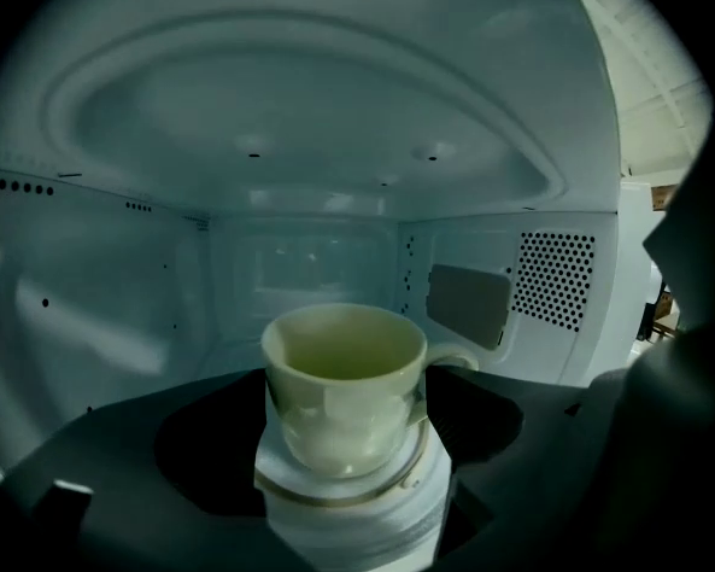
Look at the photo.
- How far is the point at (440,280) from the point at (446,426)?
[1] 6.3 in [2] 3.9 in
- [1]
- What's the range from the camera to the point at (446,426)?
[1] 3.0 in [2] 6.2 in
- [1]
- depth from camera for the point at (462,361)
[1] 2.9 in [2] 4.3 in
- [2]
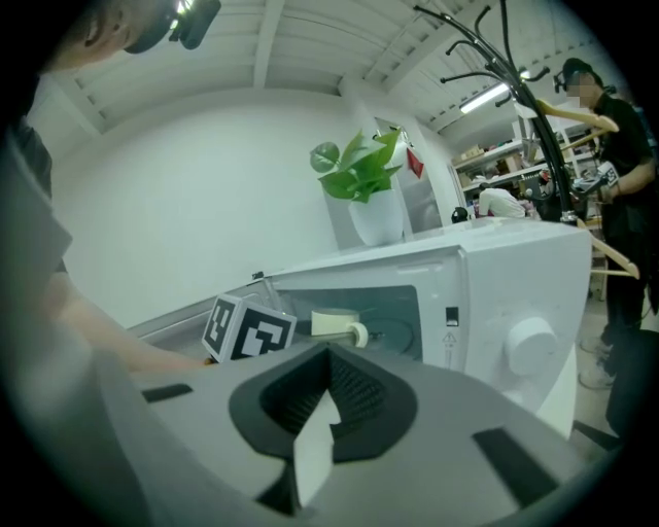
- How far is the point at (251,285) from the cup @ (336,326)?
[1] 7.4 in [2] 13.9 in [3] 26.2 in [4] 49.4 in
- [1]
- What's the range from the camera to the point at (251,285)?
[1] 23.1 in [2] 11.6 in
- [2]
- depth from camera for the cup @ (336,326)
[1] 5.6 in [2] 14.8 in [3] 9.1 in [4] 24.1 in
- [3]
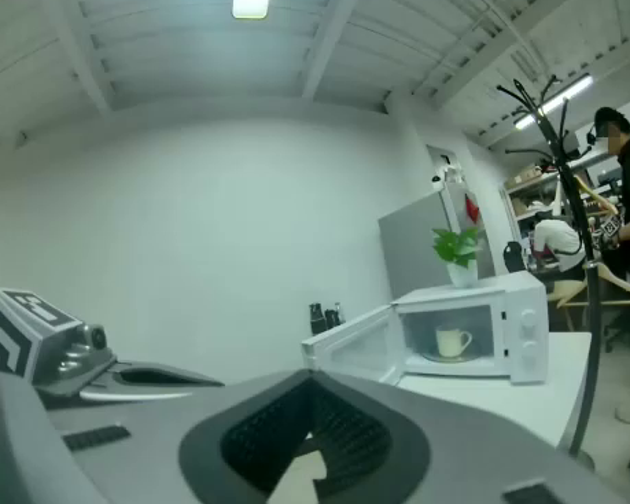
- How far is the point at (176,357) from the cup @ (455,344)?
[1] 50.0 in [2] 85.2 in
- [1]
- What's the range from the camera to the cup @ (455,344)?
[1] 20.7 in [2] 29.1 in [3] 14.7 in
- [1]
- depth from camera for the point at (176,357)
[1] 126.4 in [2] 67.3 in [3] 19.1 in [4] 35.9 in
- [4]
